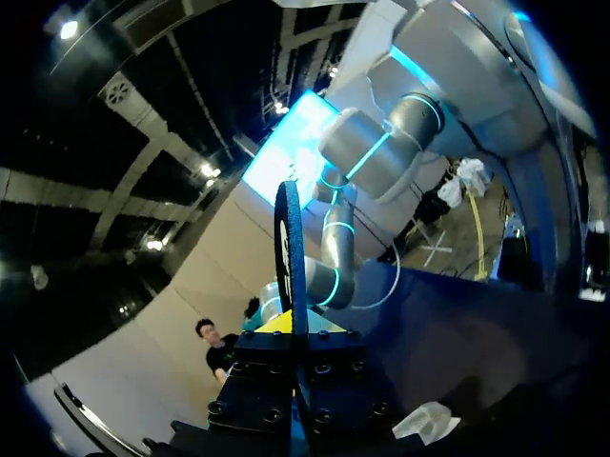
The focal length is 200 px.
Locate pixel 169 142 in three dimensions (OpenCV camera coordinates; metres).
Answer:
(-2.763, -1.876, 3.172)

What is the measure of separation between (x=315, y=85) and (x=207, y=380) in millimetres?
7096

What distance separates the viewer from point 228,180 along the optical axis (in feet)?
18.654

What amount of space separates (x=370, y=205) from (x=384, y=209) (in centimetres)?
19.5

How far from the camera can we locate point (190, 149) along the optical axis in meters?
3.885

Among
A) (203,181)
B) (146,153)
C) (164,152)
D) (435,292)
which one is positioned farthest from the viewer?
(203,181)

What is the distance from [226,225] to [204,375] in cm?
187.5

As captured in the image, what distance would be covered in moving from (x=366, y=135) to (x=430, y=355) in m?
0.533

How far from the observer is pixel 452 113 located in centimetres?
30.7

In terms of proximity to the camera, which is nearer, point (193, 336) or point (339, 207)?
point (339, 207)

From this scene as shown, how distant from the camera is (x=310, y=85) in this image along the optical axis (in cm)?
484.5

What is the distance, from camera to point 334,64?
437.9cm

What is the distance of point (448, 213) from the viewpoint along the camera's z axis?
184.5cm

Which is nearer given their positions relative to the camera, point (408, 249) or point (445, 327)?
point (445, 327)

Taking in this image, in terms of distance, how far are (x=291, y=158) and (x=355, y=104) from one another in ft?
4.012

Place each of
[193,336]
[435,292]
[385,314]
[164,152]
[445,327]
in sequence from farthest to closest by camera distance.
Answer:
[164,152] → [193,336] → [385,314] → [435,292] → [445,327]

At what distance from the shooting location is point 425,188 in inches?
87.21

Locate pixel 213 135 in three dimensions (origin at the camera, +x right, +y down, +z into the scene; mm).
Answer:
(-2214, -2397, 4181)

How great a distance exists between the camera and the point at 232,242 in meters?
2.249

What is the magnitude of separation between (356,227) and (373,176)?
199.8cm

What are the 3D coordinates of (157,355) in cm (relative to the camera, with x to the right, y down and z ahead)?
(-163.7, 137.9, 150.5)

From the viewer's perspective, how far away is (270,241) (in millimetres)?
2243

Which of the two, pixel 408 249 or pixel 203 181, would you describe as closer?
pixel 408 249
